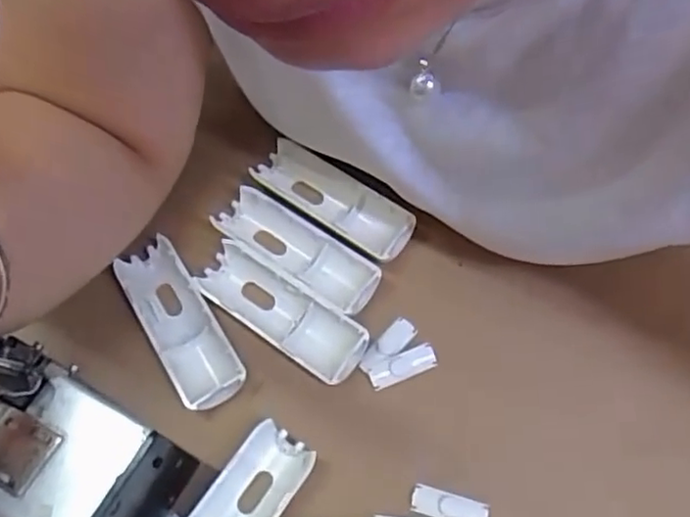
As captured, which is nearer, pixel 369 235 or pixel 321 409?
pixel 321 409

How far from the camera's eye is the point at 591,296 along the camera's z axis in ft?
1.182

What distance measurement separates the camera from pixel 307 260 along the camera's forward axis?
0.354 meters

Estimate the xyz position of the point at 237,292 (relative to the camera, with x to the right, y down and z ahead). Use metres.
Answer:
(-0.059, 0.019, 0.352)

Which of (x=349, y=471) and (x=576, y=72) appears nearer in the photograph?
(x=576, y=72)

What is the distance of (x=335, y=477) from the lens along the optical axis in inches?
12.17

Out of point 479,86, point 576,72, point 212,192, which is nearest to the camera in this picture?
point 576,72

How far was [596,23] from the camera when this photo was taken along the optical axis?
0.187 m

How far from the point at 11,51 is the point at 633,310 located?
1.137 ft

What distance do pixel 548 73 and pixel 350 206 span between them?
0.562ft

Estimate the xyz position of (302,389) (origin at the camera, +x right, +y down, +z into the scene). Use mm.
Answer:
(-22, 67, 327)

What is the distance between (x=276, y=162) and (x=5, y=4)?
15.6 cm

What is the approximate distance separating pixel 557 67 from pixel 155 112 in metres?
0.196

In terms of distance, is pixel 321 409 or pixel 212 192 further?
pixel 212 192

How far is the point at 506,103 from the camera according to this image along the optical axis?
0.764 feet

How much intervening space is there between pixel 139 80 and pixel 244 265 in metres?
0.109

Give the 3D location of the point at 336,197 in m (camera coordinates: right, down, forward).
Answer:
(-0.005, -0.035, 0.368)

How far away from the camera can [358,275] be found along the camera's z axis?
1.130ft

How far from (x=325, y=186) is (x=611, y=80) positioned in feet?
0.657

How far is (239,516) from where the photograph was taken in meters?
0.300

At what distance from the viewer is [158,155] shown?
324mm

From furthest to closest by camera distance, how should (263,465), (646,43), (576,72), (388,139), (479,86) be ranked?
(263,465)
(388,139)
(479,86)
(576,72)
(646,43)

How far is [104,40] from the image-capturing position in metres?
0.298
